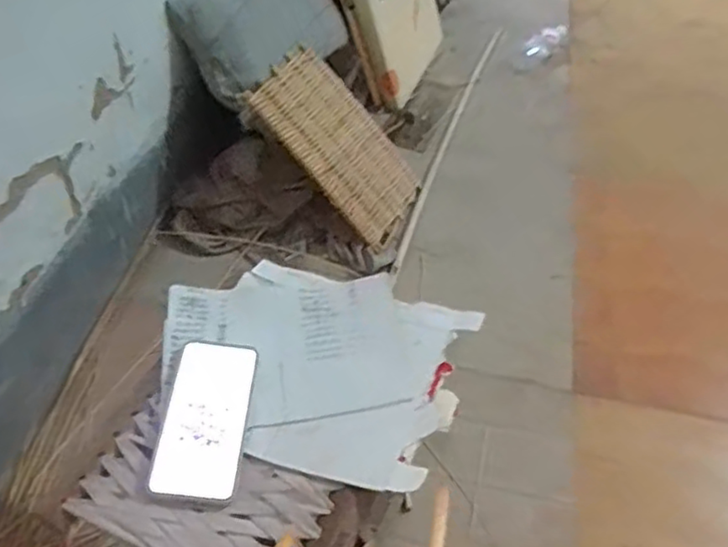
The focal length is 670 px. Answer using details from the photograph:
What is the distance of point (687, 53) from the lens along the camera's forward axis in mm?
1713

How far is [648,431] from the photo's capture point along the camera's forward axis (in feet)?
3.20

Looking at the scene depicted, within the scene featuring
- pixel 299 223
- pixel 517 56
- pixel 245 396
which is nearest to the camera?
pixel 245 396

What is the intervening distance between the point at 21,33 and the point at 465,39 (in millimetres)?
1209

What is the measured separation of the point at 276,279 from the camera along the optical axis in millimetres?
752

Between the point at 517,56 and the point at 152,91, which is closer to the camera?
the point at 152,91

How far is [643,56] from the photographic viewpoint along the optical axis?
169.5 cm

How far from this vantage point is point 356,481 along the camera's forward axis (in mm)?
589

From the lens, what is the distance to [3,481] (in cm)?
86.2

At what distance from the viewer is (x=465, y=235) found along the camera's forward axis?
4.044 feet

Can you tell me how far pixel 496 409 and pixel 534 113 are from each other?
82.0cm

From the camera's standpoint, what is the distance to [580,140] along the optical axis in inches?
57.83

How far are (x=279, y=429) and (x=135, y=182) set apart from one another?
1.992 feet

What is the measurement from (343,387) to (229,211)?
63.3 centimetres

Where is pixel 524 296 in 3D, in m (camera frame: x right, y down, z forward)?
(0.273, 0.039, 1.138)

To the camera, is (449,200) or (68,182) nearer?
(68,182)

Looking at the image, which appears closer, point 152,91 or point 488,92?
point 152,91

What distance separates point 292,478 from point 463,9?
1514mm

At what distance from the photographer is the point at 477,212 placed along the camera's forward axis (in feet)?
4.20

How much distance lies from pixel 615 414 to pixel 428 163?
0.61 metres

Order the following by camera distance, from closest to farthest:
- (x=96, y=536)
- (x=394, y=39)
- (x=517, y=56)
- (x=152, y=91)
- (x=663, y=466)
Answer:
(x=96, y=536) → (x=663, y=466) → (x=152, y=91) → (x=394, y=39) → (x=517, y=56)

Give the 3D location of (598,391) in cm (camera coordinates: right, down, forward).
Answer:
(35.5, 17.9, 101.4)

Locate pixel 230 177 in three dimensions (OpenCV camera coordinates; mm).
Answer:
(-243, -174, 1214)
